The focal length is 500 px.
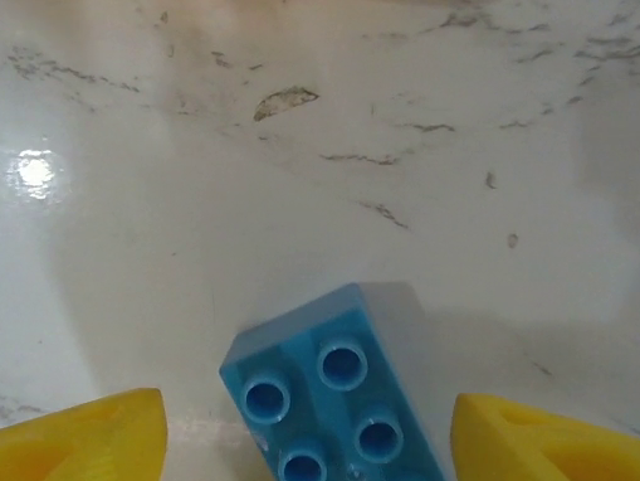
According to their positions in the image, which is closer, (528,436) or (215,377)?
(528,436)

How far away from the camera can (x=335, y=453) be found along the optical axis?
9.7 centimetres

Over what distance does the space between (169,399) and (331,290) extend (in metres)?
0.048

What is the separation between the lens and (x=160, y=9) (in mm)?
106

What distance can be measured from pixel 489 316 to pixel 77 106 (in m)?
0.105

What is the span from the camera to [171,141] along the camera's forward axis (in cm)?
11.0

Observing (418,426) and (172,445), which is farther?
(172,445)

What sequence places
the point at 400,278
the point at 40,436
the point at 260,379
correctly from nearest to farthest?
the point at 40,436 → the point at 260,379 → the point at 400,278

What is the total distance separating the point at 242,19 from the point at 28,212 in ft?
0.218

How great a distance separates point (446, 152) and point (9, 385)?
119 mm

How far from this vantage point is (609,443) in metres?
0.072

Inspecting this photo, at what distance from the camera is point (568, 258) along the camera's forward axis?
0.113 meters

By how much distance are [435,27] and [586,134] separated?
40mm

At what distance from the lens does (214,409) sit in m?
0.120

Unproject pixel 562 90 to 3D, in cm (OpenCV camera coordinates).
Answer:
(5.2, -3.3, 10.7)

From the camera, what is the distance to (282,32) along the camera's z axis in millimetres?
106

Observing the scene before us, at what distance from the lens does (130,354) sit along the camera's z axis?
0.118 meters

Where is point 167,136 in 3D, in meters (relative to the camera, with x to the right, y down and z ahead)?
(-0.034, -0.023, 0.110)

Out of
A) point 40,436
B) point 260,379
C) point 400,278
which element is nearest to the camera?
point 40,436

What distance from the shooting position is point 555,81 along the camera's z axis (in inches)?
4.20

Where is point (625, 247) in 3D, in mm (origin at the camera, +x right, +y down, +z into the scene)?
(68, 2, 112)

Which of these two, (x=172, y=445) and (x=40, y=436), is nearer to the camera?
(x=40, y=436)

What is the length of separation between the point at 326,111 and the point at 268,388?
5.9cm
